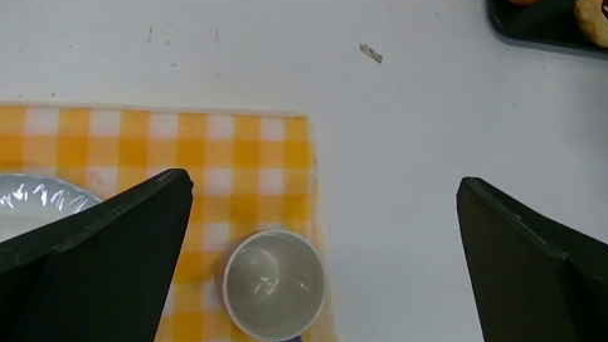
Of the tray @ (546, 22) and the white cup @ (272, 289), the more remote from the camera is the tray.
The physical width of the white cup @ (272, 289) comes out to 9 cm.
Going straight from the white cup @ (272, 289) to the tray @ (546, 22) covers 52 cm.
